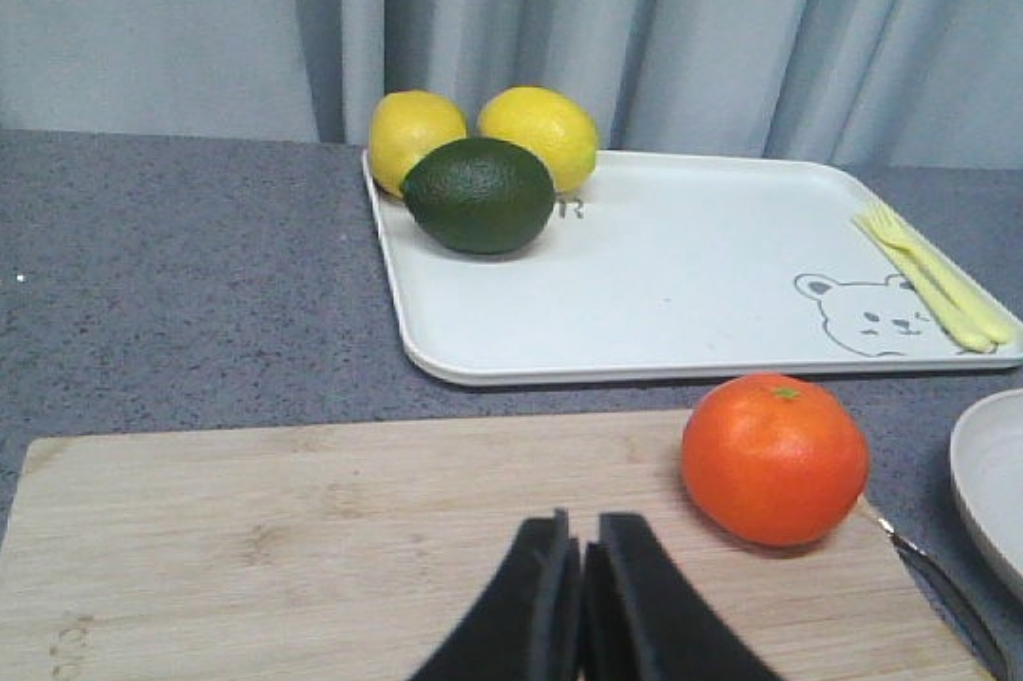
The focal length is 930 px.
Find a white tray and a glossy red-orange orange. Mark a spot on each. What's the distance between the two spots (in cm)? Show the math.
White tray: pixel (687, 267), depth ~ 57.7 cm
Glossy red-orange orange: pixel (776, 459), depth ~ 34.3 cm
Gap across the image ~ 9.4 cm
Depth gap = 57.7 - 34.3 = 23.4 cm
Straight-line distance = sqrt(gap across the image**2 + depth gap**2) = sqrt(9.4**2 + 23.4**2) = 25.2 cm
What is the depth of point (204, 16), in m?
0.565
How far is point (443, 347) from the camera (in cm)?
45.6
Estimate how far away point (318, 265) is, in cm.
50.1
